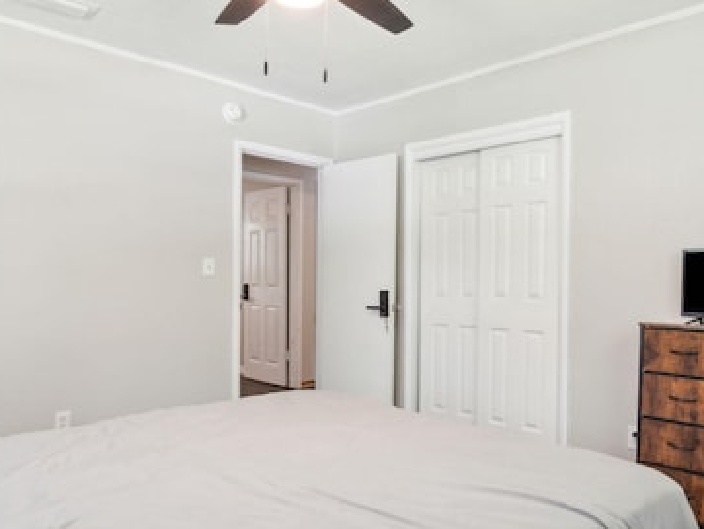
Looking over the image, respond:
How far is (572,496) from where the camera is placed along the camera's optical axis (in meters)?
1.25

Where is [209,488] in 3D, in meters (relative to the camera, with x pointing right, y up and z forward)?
(-0.34, -0.54, 1.40)

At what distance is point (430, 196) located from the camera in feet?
13.2

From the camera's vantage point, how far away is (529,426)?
332cm

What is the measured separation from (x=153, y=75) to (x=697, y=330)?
3.36 meters

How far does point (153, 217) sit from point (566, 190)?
250cm

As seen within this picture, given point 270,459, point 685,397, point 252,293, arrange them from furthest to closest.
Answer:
point 252,293, point 685,397, point 270,459

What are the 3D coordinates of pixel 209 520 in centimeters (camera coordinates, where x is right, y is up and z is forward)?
(-29, -54, 122)

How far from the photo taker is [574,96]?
3152 mm

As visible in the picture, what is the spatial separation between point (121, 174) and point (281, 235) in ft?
8.59

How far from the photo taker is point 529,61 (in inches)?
132

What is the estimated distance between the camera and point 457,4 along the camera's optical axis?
2751mm

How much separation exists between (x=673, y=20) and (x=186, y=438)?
294 centimetres

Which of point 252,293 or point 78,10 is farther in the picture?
point 252,293

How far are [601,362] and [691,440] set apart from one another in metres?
0.68

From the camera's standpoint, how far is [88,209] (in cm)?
341

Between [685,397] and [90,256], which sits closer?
[685,397]

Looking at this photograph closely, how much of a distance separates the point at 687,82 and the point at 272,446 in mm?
2611

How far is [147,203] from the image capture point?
363 cm

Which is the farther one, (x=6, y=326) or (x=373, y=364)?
(x=373, y=364)

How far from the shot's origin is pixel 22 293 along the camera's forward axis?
10.4 feet

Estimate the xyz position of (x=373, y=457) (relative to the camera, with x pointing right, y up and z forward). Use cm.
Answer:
(7, -55, 159)

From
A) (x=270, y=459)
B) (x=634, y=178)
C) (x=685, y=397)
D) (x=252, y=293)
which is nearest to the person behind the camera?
(x=270, y=459)
